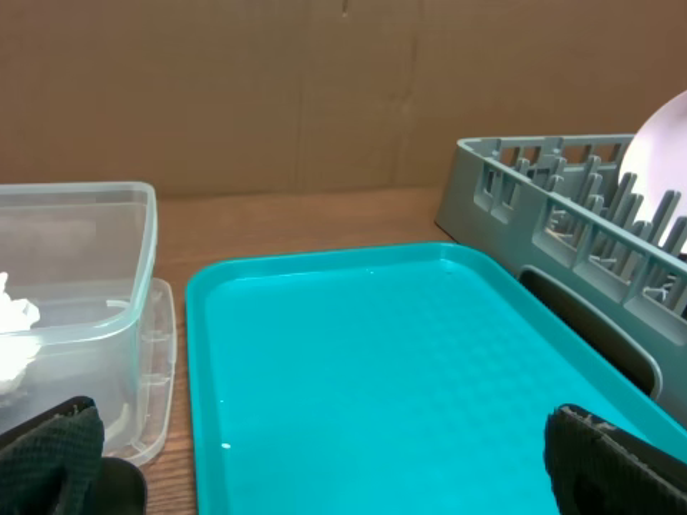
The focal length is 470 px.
Q: Give the lateral move that would center the gripper on the teal tray at (387, 366). Give it in inches. Answer in JSON. Count right as positive.
A: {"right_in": 1.8}
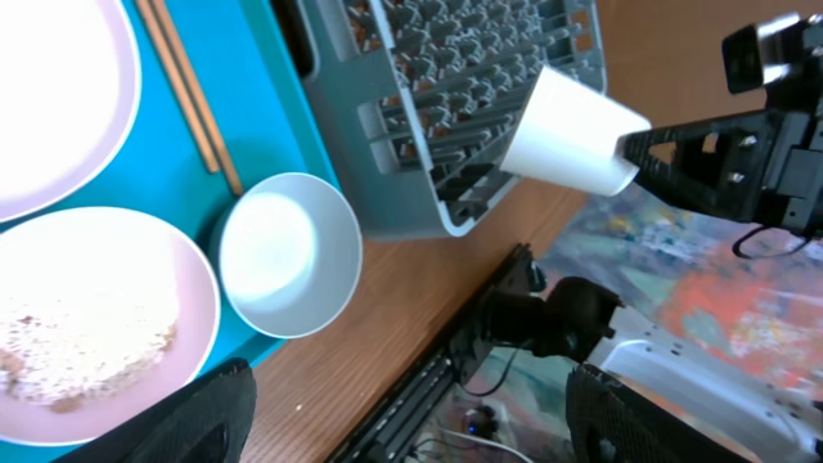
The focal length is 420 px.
Q: Give the lateral move that would center the gripper on the chopstick at (187, 84). Give it in inches. Answer in JSON. Count right as positive.
A: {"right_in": -6.1}
